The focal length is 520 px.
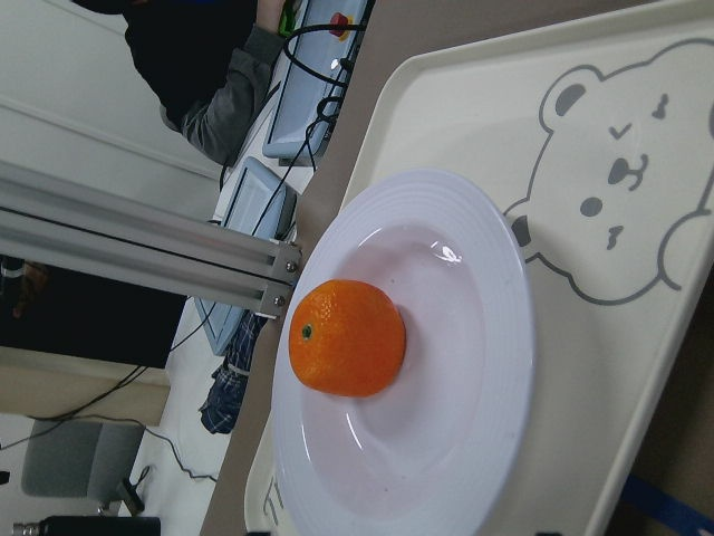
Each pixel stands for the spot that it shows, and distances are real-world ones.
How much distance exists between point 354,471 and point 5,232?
11.01 inches

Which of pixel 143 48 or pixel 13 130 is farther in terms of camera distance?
pixel 13 130

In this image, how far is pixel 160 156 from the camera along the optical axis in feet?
6.97

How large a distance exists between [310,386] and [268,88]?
0.84 metres

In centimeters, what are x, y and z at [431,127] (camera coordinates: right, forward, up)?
(4.9, 34.7, 9.3)

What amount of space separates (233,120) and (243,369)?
1.781 feet

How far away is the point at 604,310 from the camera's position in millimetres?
212

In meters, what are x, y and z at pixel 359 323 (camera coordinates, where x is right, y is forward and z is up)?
(0.001, 0.292, -0.032)

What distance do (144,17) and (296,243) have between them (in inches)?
31.81

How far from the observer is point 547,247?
24.4 cm

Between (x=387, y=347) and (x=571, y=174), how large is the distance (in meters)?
0.14

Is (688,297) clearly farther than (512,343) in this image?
No

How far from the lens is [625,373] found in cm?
19.8

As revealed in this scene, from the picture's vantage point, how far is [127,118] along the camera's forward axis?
80.46 inches

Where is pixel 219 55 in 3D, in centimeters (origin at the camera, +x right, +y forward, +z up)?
(-28.3, 105.1, 43.0)

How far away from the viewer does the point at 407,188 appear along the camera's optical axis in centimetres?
30.1

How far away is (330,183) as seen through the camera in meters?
0.45

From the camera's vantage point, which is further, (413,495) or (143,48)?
(143,48)

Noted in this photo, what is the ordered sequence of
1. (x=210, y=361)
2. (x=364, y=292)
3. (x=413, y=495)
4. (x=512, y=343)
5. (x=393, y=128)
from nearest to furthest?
1. (x=512, y=343)
2. (x=413, y=495)
3. (x=364, y=292)
4. (x=393, y=128)
5. (x=210, y=361)

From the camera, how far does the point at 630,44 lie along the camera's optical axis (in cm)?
23.4

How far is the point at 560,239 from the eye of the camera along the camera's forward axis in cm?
23.9

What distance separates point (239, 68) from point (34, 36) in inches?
52.76

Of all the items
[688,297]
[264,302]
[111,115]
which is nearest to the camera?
[688,297]
